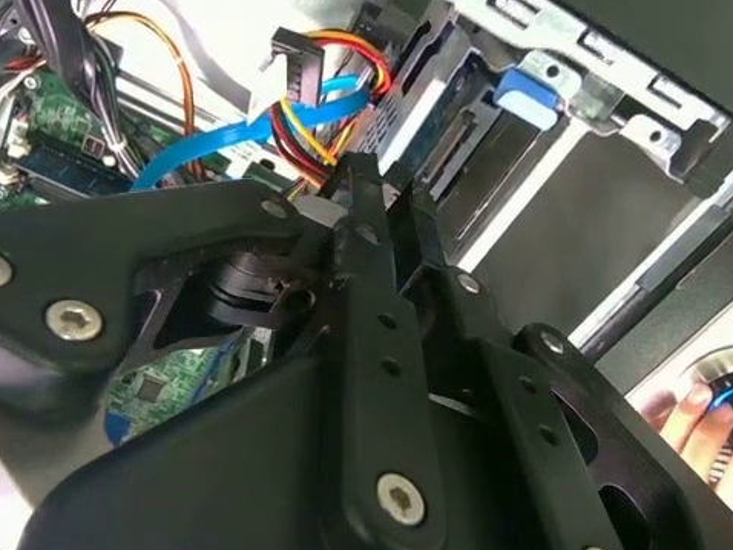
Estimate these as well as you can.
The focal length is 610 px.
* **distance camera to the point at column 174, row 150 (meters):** 0.20
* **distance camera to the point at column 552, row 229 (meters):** 0.27
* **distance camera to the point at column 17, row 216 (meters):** 0.08
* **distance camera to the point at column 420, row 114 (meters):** 0.17
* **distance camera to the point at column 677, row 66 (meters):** 0.14
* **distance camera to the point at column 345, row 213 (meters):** 0.12
